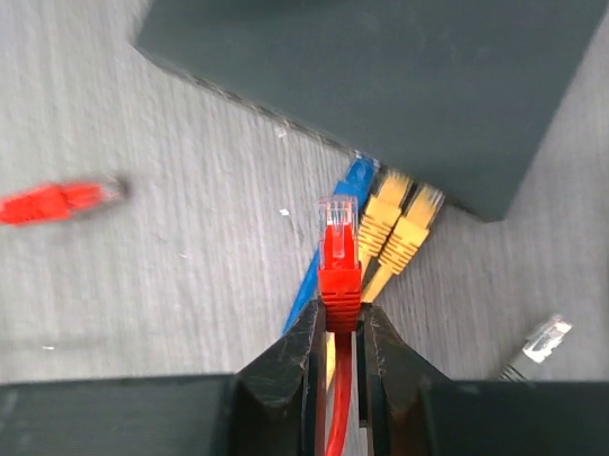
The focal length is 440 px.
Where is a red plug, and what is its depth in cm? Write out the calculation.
Position in the image: (50, 203)
Edges: (56, 184), (61, 220)
Span in pixels = sqrt((61 - 56)^2 + (220 - 184)^2) = 36 px
Physical span: about 1.5 cm
Distance = focal length * physical span / span in pixels = 440 * 1.5 / 36 = 18.3 cm
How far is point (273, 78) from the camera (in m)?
0.166
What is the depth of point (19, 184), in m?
0.196
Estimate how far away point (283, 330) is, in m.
0.194
